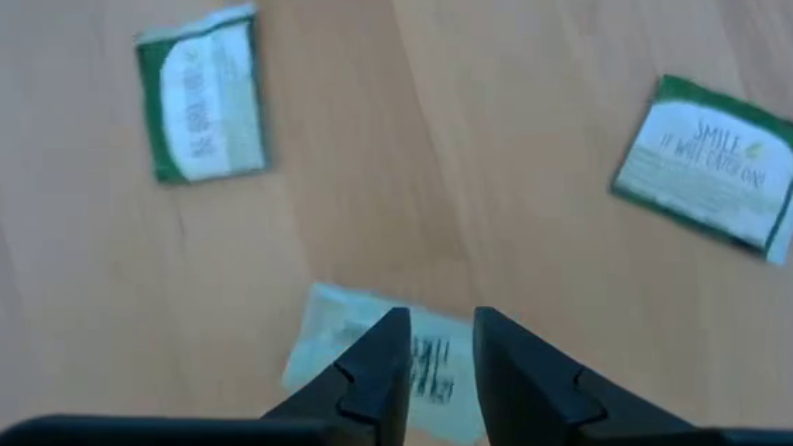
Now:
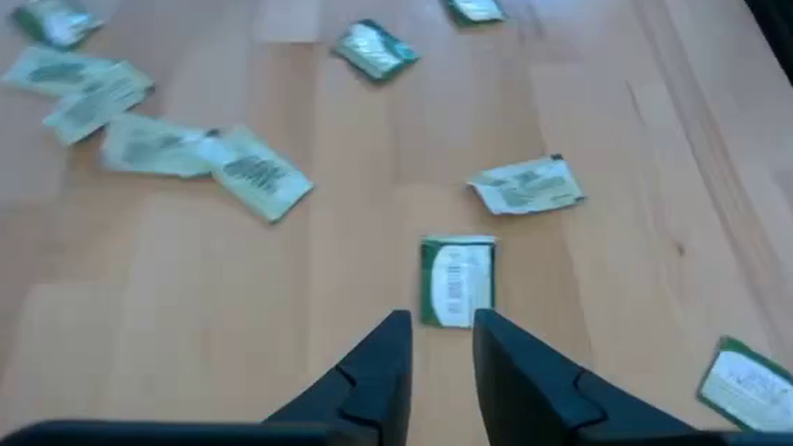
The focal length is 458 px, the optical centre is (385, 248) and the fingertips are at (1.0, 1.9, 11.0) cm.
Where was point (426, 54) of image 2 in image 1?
out of view
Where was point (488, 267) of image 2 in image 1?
[248, 60]
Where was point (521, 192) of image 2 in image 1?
out of view
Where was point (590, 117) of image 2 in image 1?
out of view
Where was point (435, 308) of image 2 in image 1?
[174, 156]
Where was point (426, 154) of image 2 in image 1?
out of view
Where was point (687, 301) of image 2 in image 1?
[602, 32]
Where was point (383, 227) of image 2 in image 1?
[71, 41]
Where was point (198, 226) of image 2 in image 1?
out of view
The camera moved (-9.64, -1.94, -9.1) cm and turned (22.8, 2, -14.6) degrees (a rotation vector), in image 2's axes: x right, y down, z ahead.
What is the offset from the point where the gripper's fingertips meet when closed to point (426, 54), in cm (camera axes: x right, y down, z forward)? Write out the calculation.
In image 1: out of view, so can't triangulate
Estimated depth ~ 31.6 cm
Right of the camera = (x - centre x) * depth / focal length = (426 - 385) * 31.6 / 458 = 2.8 cm
Down from the camera = (y - centre y) * depth / focal length = (54 - 248) * 31.6 / 458 = -13.4 cm
From the fingertips = (right, down, depth) - fingertips = (2.8, -13.4, 31.6) - (1.0, 1.9, 11.0) = (1.8, -15.3, 20.6) cm
Between the fingers? no
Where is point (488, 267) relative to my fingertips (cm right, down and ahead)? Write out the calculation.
In image 1: (248, 60)
Lens distortion: small
Without the rotation = (248, 60) rotated by (-22.8, -2, 14.6) degrees = (269, 222)
Parallax in x = 269 - 488 = -219 px
Pixels from centre = 269 - 385 = -116 px
Depth = (focal length * move right - pixels from centre * move ahead) / parallax = (458 * (-9.64) - (-116) * (-9.1)) / (-219) = (-4415.12 - 1055.6) / (-219) = -5470.72 / (-219) = 25.0 cm
Right of the camera = (x - centre x) * depth / focal length = (488 - 385) * 25.0 / 458 = 5.6 cm
Down from the camera = (y - centre y) * depth / focal length = (267 - 248) * 25.0 / 458 = 1.0 cm
From the fingertips = (right, down, depth) - fingertips = (5.6, 1.0, 25.0) - (1.0, 1.9, 11.0) = (4.6, -0.9, 14.0) cm
Between the fingers? no
